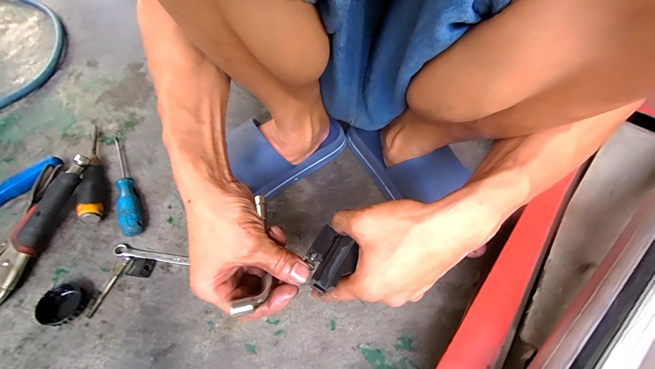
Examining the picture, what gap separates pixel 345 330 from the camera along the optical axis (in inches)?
13.60

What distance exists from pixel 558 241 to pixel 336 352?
0.961 feet

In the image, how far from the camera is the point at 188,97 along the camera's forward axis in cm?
26.6

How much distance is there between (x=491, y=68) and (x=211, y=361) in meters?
0.382

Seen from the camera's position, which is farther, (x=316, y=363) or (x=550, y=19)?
(x=316, y=363)

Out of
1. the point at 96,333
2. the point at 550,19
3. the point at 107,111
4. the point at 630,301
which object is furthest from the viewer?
the point at 107,111

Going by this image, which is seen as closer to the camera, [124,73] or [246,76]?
[246,76]

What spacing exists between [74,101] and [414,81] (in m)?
0.624

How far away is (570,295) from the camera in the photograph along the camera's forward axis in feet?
1.013

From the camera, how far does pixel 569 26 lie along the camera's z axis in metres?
0.121

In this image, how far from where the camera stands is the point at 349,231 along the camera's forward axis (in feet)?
0.812

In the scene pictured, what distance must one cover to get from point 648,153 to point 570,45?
1.229 feet

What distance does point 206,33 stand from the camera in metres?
0.197

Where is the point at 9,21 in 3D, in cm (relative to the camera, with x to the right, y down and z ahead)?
(-74.8, -38.2, 66.8)

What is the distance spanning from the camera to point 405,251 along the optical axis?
223mm

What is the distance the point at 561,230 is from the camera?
0.345m

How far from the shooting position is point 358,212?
0.787 feet

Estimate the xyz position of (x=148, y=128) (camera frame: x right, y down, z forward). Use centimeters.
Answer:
(-31.7, -9.8, 50.3)

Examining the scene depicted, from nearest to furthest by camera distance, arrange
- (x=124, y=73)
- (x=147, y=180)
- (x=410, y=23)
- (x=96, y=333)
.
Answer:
(x=410, y=23) → (x=96, y=333) → (x=147, y=180) → (x=124, y=73)

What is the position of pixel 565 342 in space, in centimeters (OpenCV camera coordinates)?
(21.0, 14.0, 25.1)

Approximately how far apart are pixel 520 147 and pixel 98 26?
943 millimetres

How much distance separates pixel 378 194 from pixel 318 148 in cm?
12.4

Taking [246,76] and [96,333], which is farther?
[96,333]
